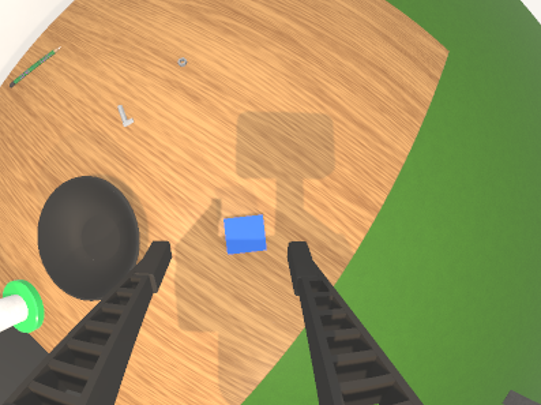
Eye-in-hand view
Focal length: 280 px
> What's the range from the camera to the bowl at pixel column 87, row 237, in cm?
Approximately 33.4 cm
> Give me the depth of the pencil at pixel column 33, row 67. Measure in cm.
Approximately 33.6 cm
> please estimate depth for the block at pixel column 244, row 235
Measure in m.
Approximately 0.339 m
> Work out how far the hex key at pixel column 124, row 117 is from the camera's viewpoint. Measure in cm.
Approximately 35.4 cm
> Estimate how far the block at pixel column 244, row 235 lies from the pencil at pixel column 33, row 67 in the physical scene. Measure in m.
Approximately 0.504 m
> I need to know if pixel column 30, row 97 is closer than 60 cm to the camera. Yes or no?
Yes
